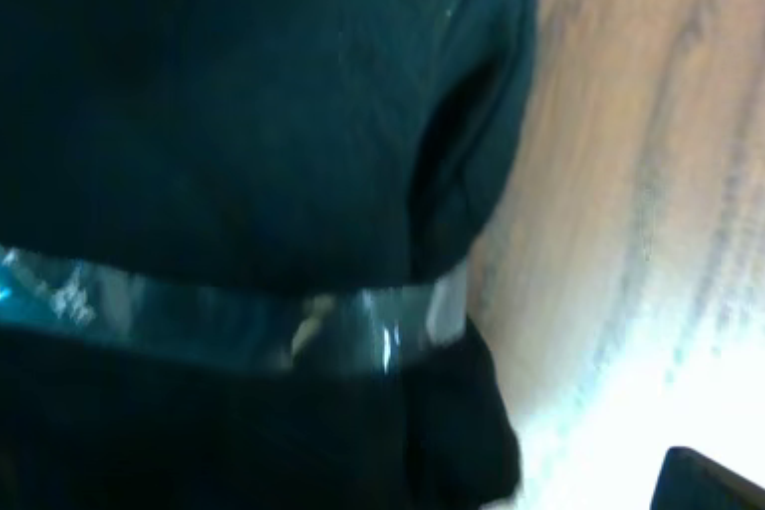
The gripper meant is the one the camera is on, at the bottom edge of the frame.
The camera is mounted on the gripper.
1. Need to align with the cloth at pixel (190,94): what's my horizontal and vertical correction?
Left by 0.9 in / up by 2.1 in
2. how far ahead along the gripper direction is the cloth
1.1 in
